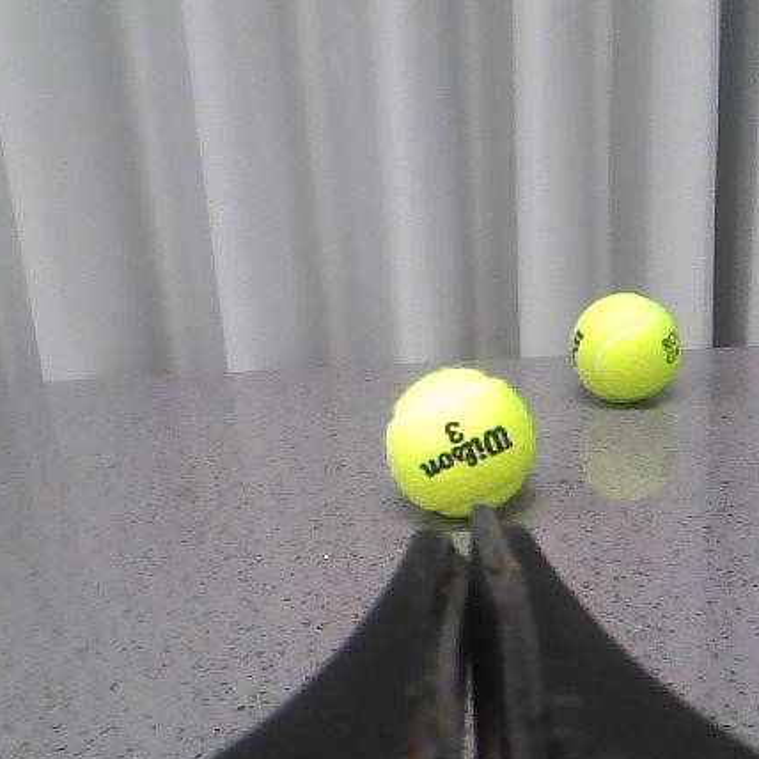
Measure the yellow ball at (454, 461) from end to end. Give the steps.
Real size ≈ 6.5 cm
Edges: (436, 512), (485, 375)
Apparent size = √((485 - 436)² + (512 - 375)²) = 145 px
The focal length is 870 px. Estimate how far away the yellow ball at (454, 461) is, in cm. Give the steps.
Distance = focal length · real size / apparent size = 870 · 6.5 / 145 = 39.0 cm
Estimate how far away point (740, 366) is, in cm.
61.8
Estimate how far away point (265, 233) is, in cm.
66.3
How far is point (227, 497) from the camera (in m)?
0.445
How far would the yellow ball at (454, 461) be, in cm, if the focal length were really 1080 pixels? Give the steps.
Distance = focal length · real size / apparent size = 1080 · 6.5 / 145 = 48.4 cm
